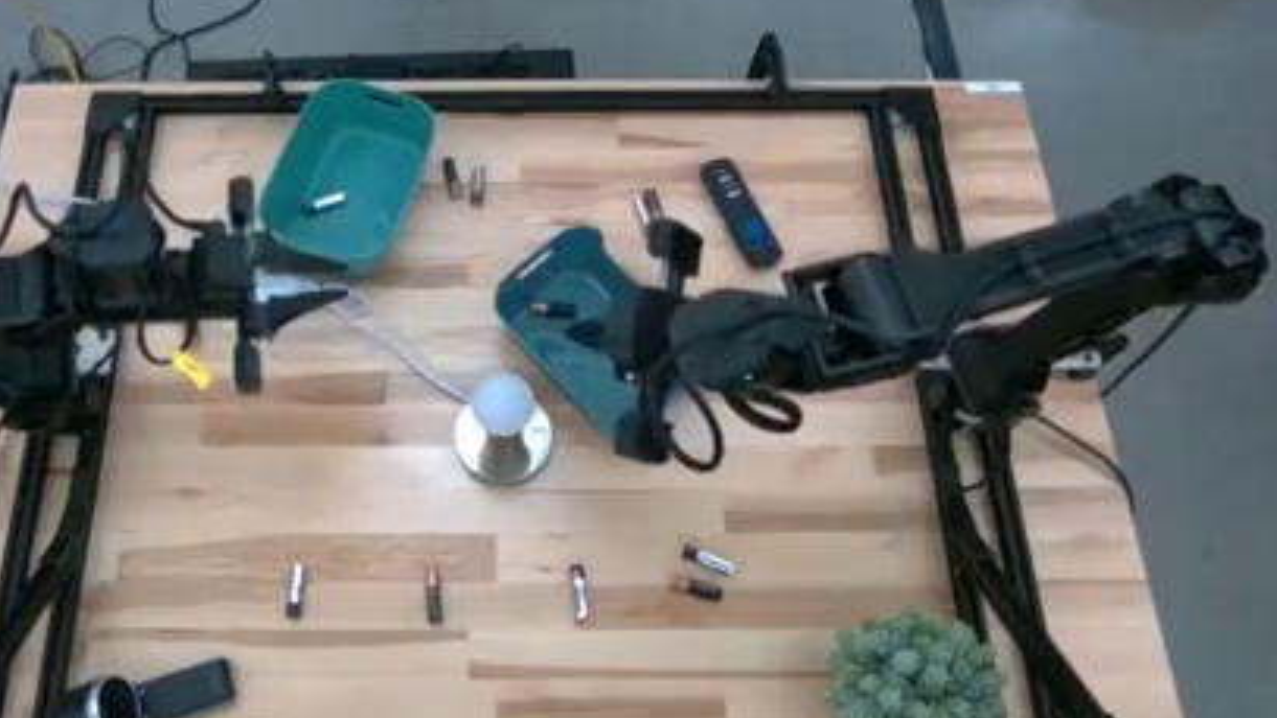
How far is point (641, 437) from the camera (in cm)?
71.4
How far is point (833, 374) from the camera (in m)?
0.627
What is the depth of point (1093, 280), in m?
0.645
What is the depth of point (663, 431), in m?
0.729
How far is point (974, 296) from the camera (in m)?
0.638
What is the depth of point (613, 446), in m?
0.720
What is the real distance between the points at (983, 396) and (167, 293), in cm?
71.5
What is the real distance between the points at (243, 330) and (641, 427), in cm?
34.4
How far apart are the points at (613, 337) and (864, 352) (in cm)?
16.3
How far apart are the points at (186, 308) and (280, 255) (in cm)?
8.8
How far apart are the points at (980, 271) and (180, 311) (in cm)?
60.2
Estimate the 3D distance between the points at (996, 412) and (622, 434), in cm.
40.7
